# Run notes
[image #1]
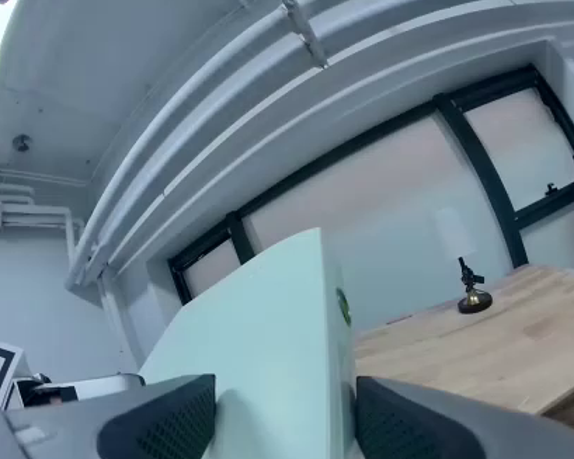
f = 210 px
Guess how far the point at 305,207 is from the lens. approx. 1.44 m
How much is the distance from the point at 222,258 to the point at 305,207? approx. 0.79 m
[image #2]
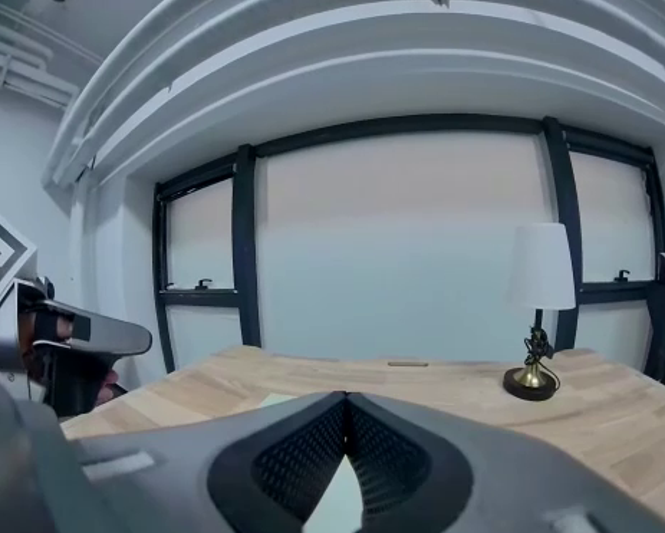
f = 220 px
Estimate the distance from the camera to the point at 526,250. approx. 0.33 m
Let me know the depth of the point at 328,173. approx. 1.05 m
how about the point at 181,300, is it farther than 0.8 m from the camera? yes
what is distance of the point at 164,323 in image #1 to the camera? approx. 1.55 m
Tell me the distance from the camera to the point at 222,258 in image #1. approx. 1.67 m
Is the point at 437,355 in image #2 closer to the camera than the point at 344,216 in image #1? yes
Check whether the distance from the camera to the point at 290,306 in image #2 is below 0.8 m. no
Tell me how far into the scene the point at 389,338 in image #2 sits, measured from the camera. approx. 0.95 m
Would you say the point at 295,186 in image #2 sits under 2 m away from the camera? yes
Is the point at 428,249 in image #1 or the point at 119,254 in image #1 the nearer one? the point at 428,249 in image #1
